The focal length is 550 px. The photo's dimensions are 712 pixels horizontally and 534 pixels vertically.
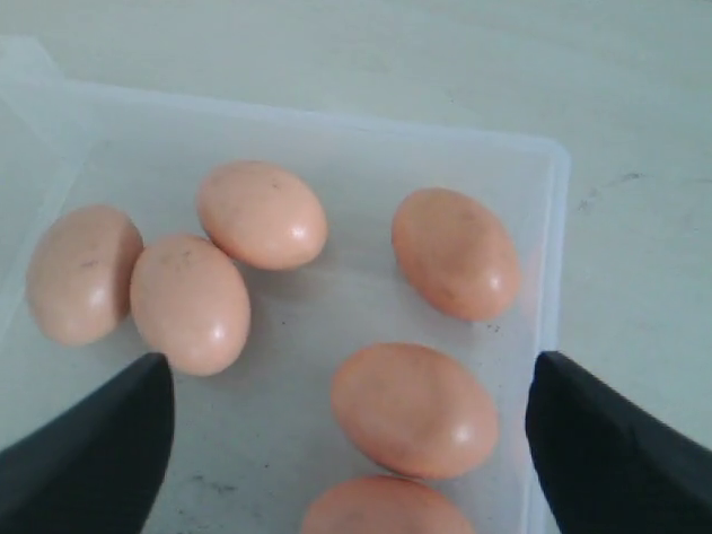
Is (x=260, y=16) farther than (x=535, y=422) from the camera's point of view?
Yes

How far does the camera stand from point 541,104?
0.27 meters

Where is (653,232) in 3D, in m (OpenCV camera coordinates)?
(0.127, -0.015, 0.239)

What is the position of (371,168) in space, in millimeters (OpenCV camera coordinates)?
(8, -47, 263)

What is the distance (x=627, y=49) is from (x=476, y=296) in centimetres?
17.3

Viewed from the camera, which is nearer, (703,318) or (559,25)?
(703,318)

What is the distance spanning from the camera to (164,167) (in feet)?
0.91

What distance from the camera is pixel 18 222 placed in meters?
0.27

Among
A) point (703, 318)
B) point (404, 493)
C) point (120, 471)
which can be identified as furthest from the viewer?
point (703, 318)

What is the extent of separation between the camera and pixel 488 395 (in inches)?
7.24

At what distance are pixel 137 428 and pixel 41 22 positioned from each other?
12.65 inches

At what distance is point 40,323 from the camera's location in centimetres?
20.6

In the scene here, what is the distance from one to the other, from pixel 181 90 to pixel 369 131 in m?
0.11

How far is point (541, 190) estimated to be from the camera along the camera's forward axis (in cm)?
25.1

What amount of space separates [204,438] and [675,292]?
0.20 m

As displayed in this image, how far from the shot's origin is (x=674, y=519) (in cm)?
7.1

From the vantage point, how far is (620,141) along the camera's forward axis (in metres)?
0.26

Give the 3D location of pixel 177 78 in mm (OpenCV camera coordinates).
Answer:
(-96, -102, 298)

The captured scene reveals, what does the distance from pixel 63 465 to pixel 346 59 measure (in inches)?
10.06

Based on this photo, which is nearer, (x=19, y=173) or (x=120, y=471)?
(x=120, y=471)

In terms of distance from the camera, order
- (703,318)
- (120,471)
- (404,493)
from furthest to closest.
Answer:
(703,318), (404,493), (120,471)

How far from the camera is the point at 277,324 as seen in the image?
238mm

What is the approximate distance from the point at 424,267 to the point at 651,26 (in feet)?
0.63
